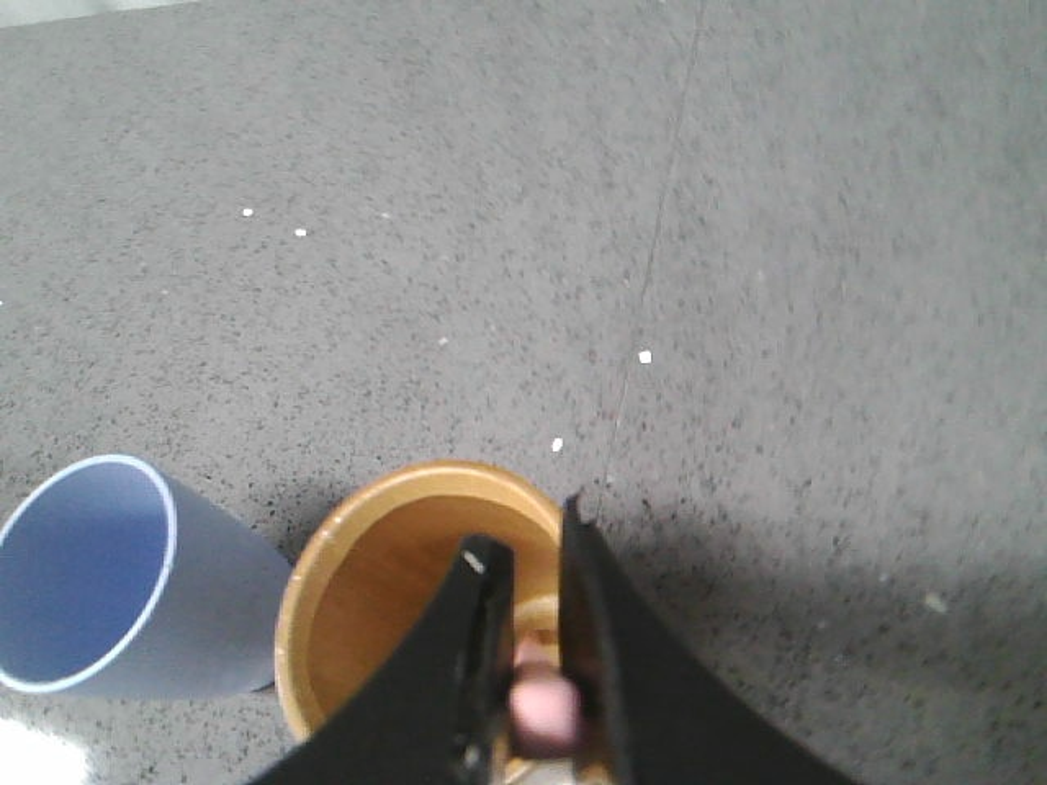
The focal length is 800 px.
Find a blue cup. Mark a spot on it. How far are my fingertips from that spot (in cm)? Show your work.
Where the fingertips would meet: at (539, 594), depth ≈ 11.7 cm
Blue cup: at (187, 620), depth ≈ 26.4 cm
Ahead = object depth − fingertip depth = 26.4 − 11.7 = 14.7 cm
Right of the fingertips ≈ -11.1 cm
Down from the fingertips ≈ 4.8 cm
Distance = √(ahead² + right² + down²) = √(14.7² + (-11.1)² + 4.8²) = 19.0 cm
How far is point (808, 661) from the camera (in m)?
0.283
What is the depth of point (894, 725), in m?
0.266
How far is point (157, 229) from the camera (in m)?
0.508
